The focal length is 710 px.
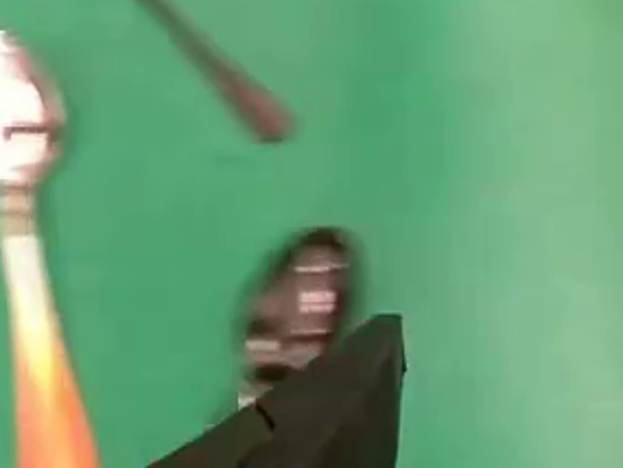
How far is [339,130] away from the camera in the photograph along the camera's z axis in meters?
0.325

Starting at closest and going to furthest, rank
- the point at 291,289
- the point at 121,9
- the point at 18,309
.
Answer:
the point at 291,289
the point at 18,309
the point at 121,9

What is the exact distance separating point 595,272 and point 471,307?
5.6cm

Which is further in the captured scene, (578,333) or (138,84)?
(138,84)

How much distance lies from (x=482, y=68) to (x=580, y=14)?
0.058 meters

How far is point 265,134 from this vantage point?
32.8cm

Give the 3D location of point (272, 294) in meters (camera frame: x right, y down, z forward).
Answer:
(-0.014, 0.023, 0.281)

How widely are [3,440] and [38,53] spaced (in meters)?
0.175

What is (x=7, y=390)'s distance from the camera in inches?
12.23

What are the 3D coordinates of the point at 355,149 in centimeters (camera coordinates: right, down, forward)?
(2.1, -3.8, 32.1)

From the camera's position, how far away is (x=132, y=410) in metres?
0.299

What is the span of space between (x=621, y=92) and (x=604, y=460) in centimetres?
16.5

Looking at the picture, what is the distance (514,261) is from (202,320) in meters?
0.132

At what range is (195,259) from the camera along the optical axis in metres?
0.316

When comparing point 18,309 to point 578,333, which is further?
point 18,309

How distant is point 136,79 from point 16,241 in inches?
3.48

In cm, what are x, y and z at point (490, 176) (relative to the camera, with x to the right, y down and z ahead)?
(8.0, -2.6, 30.7)

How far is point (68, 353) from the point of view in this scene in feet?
1.020

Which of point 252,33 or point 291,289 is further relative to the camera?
point 252,33

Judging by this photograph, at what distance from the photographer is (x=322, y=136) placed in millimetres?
325

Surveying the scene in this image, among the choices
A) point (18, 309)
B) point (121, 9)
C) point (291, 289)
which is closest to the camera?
point (291, 289)

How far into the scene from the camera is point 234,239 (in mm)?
316

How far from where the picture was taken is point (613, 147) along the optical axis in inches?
11.87
